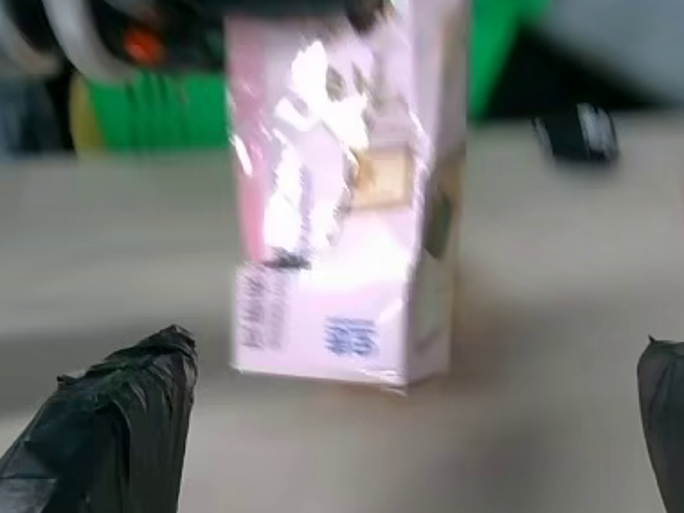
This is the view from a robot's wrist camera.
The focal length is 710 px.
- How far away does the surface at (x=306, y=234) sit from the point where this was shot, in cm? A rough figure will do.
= 26
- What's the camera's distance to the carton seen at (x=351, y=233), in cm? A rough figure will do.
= 25
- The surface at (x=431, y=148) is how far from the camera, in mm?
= 244
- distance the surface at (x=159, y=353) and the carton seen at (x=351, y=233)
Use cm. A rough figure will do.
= 17
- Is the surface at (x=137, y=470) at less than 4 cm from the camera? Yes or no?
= no
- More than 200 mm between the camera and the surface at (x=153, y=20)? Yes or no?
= yes
